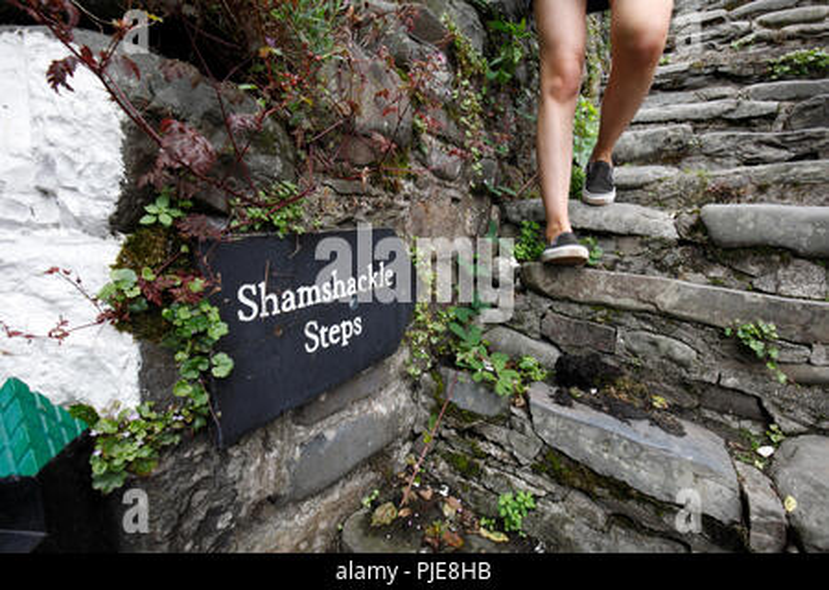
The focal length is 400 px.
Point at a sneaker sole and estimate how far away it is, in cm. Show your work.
Location: (566, 255)
Opposite edges: (542, 257), (588, 255)
Apparent size = √((588 - 542)² + (257 - 255)²) = 46 px
Real size ≈ 13.0 cm
Distance = focal length × real size / apparent size = 400 × 13.0 / 46 = 113.0 cm
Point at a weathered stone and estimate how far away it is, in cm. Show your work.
Location: (642, 454)
Opposite edges: (531, 410), (737, 491)
Apparent size = √((737 - 531)² + (491 - 410)²) = 221 px
Real size ≈ 51.7 cm
Distance = focal length × real size / apparent size = 400 × 51.7 / 221 = 93.6 cm
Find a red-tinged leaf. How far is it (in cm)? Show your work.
Location: (185, 148)
Opposite edges: (161, 131), (212, 165)
Apparent size = √((212 - 161)² + (165 - 131)²) = 61 px
Real size ≈ 9.5 cm
Distance = focal length × real size / apparent size = 400 × 9.5 / 61 = 62.3 cm
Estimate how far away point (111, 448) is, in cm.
65.2
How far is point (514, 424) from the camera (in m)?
1.105
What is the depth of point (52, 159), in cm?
60.8
